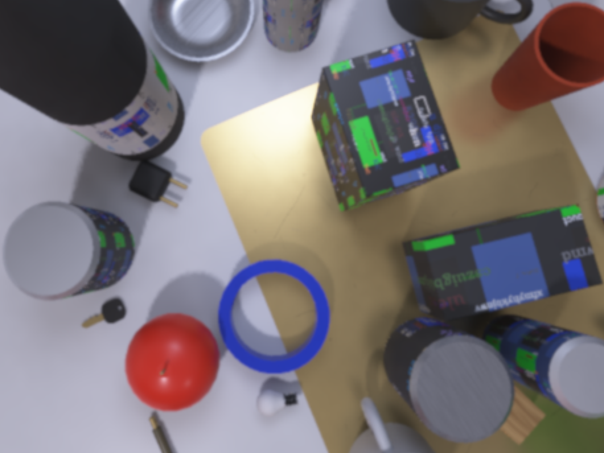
Who's farther from the camera here, the can seen at (x=561, y=363) or the key seen at (x=107, y=313)?
A) the can B) the key
B
From the camera, how far is the bowl seen at (x=200, y=9)?
A) 1797 millimeters B) 969 millimeters C) 522 millimeters D) 3333 millimeters
C
Looking at this photo, would you say the spot at (x=485, y=11) is nearer to the camera than the spot at (x=336, y=93)?
A) No B) Yes
A
Is the spot at (x=525, y=411) or the spot at (x=354, y=197) the nearer one?
A) the spot at (x=354, y=197) B) the spot at (x=525, y=411)
A
Find the depth of the spot at (x=227, y=4).
A) 523 millimeters B) 962 millimeters
A
What depth would a depth sensor at the camera report for the spot at (x=582, y=81)?
A) 878 millimeters B) 1678 millimeters C) 459 millimeters
C
Let me know the depth of the spot at (x=42, y=131).
A) 515 millimeters B) 999 millimeters
A
